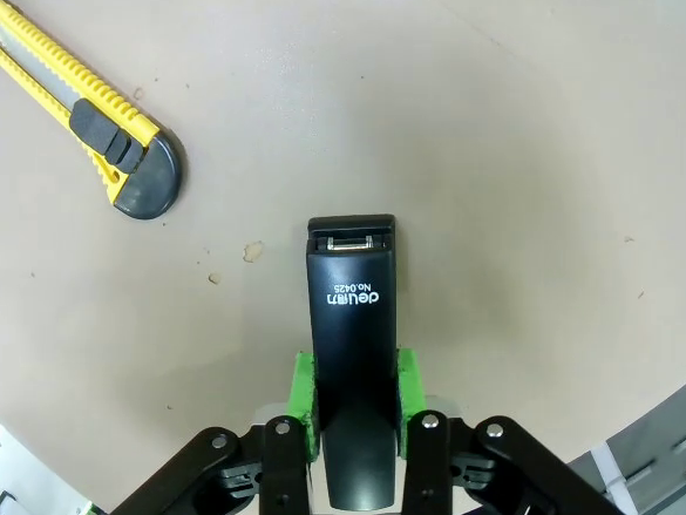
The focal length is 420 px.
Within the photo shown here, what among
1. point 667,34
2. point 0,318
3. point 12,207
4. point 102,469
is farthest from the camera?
point 102,469

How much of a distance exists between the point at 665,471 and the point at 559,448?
7.335 ft

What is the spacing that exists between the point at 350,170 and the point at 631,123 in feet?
0.390

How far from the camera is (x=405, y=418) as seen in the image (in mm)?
111

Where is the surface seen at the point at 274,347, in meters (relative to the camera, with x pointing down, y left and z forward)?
(0.041, 0.031, 0.189)

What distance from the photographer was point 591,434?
212mm

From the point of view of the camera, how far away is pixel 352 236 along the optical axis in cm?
13.1

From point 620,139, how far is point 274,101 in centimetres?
13.8

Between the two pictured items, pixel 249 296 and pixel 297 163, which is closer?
pixel 297 163

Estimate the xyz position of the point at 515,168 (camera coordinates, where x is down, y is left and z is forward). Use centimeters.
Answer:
(-3.4, -6.6, 15.1)

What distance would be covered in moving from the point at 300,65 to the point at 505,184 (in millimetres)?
89

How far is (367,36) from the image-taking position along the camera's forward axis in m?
0.134

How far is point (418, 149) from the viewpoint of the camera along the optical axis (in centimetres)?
15.0

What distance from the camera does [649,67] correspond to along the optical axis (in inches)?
5.05

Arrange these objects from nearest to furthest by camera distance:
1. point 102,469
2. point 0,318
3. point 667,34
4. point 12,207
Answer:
1. point 667,34
2. point 12,207
3. point 0,318
4. point 102,469

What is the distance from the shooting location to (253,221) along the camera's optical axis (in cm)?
16.4

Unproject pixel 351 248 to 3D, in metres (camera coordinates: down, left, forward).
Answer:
(-0.003, -0.002, 0.124)

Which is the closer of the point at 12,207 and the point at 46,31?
the point at 46,31

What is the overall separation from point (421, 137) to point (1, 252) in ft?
0.716

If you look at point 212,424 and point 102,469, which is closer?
point 212,424

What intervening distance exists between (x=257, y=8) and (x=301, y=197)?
0.240 ft

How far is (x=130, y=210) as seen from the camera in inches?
6.05

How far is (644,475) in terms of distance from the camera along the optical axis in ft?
4.982
